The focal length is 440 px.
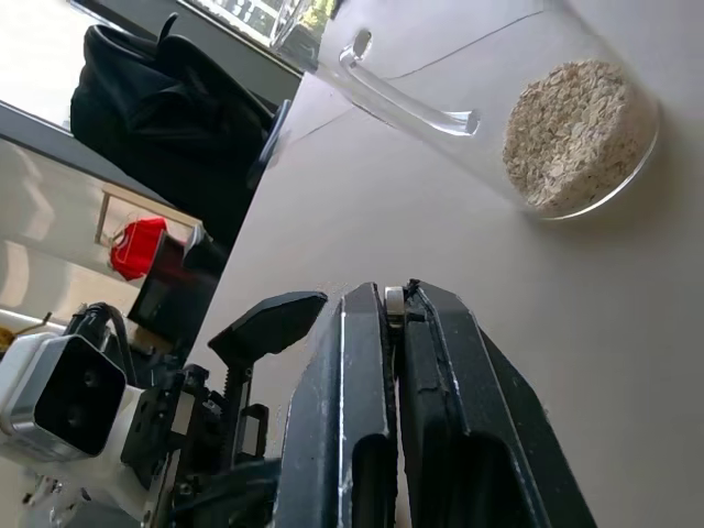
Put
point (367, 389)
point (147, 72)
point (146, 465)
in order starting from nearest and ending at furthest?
point (367, 389) < point (146, 465) < point (147, 72)

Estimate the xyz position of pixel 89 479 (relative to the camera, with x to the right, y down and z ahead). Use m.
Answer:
(-0.105, 0.086, 0.181)

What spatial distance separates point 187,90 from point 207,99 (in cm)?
4.4

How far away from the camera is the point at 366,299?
0.277 feet

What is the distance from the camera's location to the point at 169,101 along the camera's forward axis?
3.032 ft

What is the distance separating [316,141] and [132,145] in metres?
0.671

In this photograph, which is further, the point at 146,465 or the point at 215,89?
the point at 215,89

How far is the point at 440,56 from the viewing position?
301mm

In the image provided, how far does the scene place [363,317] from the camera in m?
0.077

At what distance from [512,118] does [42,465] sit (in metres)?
0.238

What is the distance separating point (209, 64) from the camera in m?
0.955

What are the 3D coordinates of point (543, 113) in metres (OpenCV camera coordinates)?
(0.078, -0.061, 0.170)

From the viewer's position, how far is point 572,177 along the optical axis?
149 millimetres

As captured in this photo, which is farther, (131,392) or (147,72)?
(147,72)

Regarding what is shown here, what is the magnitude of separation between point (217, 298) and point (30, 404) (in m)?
0.460

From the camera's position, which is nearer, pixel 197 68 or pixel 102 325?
pixel 102 325

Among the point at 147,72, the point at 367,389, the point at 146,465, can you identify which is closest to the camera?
the point at 367,389

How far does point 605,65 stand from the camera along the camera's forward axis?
151mm

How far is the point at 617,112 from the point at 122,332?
225 mm

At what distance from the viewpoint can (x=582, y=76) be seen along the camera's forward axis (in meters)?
0.156

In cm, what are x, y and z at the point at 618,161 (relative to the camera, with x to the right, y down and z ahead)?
(9.1, -3.6, 14.4)

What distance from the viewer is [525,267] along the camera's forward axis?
0.177 metres

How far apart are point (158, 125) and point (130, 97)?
0.075 meters
